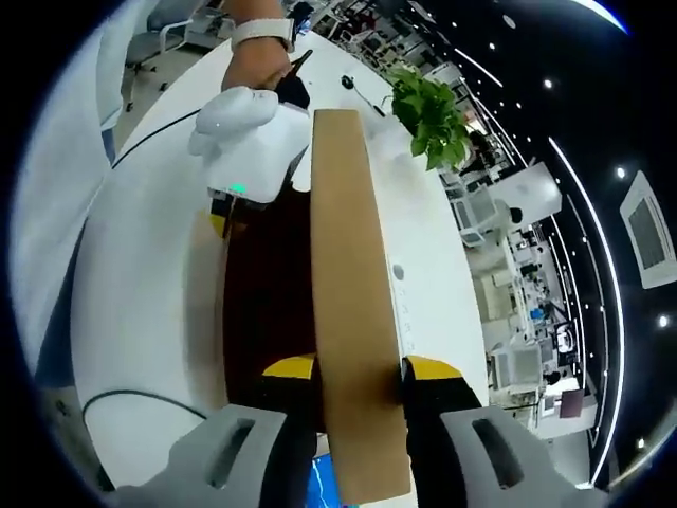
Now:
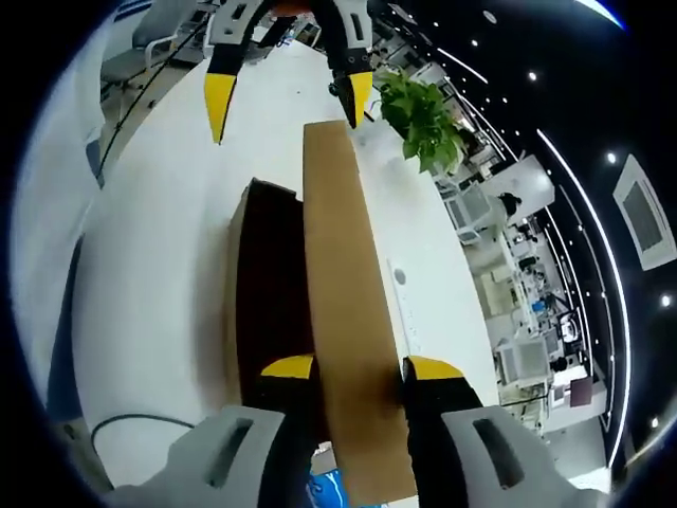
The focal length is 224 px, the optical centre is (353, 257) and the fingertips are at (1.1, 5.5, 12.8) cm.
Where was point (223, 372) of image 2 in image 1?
[213, 357]
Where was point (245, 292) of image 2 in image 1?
[238, 281]
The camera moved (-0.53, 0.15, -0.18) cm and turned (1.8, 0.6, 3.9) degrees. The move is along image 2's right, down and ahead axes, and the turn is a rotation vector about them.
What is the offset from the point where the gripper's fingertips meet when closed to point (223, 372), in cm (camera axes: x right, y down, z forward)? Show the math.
In image 1: (213, 357)
Lens distortion: too large to triangulate
Depth ≈ 20.0 cm
Right of the camera ≈ -14.9 cm
Down from the camera ≈ 13.2 cm
Offset = (right, down, depth) - fingertips = (-14.9, 13.2, 20.0) - (1.1, 5.5, 12.8) = (-16.0, 7.7, 7.2) cm
Between the fingers? no
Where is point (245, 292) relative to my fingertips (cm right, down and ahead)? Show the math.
In image 1: (238, 281)
Lens distortion: small
Without the rotation = (238, 281) rotated by (-1.8, -0.6, -3.9) degrees = (237, 296)
Shift in x = 237 - 245 = -8 px, too small to triangulate
Depth ≈ 17.9 cm
Right of the camera ≈ -9.5 cm
Down from the camera ≈ 3.1 cm
Offset = (right, down, depth) - fingertips = (-9.5, 3.1, 17.9) - (1.1, 5.5, 12.8) = (-10.6, -2.4, 5.1) cm
Between the fingers? no
